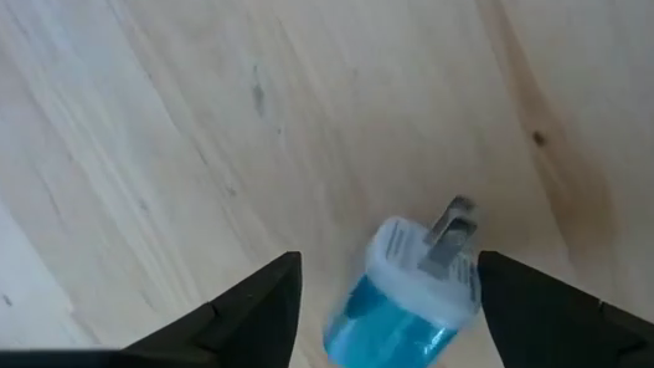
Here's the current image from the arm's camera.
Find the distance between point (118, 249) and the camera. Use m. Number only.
0.155
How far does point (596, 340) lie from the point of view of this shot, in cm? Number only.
5.9
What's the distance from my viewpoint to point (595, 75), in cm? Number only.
8.8
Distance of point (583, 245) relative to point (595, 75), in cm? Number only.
4.4
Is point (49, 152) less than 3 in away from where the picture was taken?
no
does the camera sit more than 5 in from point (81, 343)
yes
